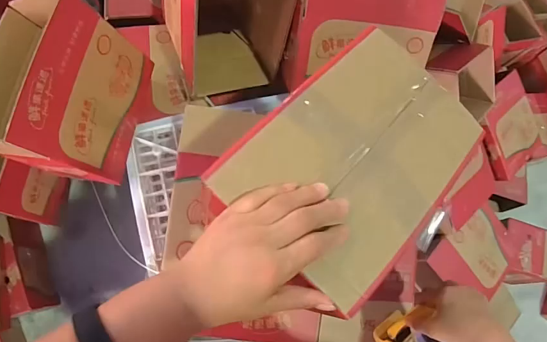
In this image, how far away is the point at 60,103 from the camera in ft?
1.75

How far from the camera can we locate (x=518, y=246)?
111.9 centimetres

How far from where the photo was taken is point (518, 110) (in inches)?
44.58

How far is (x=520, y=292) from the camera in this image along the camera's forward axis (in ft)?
5.15

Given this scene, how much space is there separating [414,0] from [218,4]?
1.681ft

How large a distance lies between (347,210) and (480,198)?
2.929 ft

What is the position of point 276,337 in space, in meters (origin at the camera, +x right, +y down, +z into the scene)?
(0.008, 0.257, 0.573)

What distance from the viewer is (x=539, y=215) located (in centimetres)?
163.5

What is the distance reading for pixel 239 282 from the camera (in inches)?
10.87

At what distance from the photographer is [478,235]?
1.01 m

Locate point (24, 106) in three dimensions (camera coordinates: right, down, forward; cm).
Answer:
(-34.9, -9.9, 47.2)

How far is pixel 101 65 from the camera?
60.2cm

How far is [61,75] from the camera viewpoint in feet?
1.72

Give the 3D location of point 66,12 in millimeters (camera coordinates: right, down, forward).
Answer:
(-307, -248, 503)
